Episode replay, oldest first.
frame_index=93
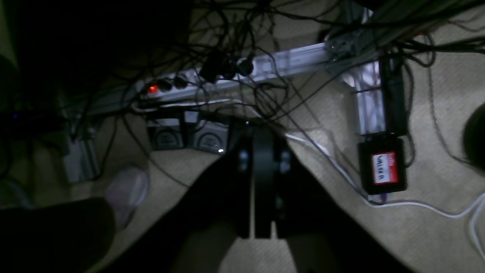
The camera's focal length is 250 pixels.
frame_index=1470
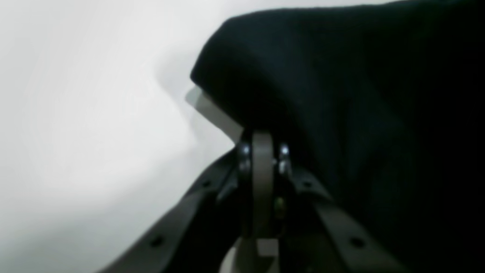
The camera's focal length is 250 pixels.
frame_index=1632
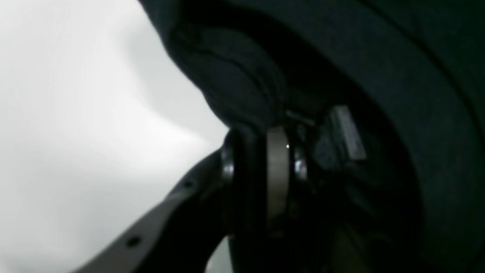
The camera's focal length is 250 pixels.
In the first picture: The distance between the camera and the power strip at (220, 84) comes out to 64.5 cm.
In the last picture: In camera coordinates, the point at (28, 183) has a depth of 18.1 cm.
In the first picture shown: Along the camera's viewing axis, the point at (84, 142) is 76.2 cm out.
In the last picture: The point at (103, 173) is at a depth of 17.2 cm.
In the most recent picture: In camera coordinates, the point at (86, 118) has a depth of 16.9 cm.
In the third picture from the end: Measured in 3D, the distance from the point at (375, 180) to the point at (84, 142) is 80.1 cm.
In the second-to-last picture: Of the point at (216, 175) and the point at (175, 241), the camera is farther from the point at (216, 175).
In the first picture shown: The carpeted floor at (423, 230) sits 70.0 cm from the camera.
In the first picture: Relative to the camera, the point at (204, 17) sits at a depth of 71.1 cm.
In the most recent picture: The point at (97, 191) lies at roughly 17.4 cm from the camera.
